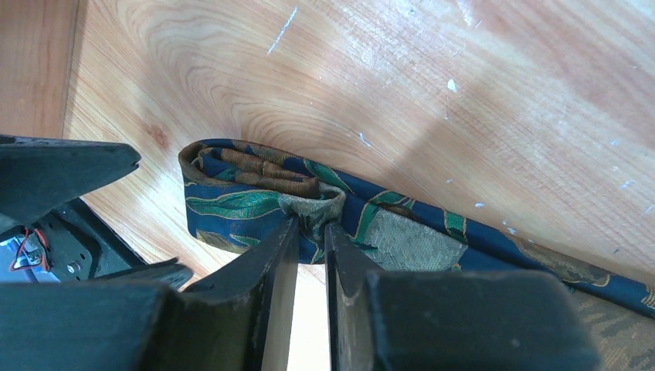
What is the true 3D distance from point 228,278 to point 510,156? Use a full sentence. The estimated distance from point 510,156 to point 228,278 is 103mm.
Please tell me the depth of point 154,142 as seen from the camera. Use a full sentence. The camera is separated from point 154,142 by 199mm.
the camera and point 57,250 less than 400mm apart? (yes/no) Yes.
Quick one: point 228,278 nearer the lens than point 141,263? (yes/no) Yes.
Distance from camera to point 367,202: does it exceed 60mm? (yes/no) Yes.
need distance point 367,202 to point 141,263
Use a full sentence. The straight-line distance between point 367,202 and point 141,263 is 234mm.
